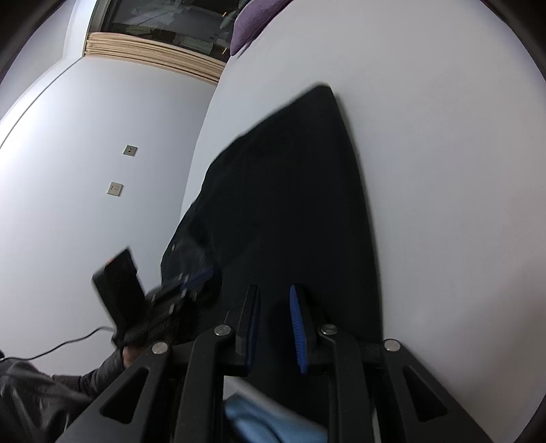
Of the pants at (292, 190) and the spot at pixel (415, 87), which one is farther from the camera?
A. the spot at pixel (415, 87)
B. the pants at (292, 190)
B. the pants at (292, 190)
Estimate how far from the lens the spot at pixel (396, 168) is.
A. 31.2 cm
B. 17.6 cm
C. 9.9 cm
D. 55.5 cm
C. 9.9 cm
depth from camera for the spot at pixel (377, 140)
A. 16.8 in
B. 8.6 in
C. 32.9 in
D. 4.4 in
D. 4.4 in
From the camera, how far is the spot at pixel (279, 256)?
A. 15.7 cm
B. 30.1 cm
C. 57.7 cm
A. 15.7 cm
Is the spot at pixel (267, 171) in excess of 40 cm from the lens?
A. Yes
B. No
B. No
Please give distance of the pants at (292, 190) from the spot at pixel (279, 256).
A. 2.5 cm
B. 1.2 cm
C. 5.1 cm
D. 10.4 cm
C. 5.1 cm
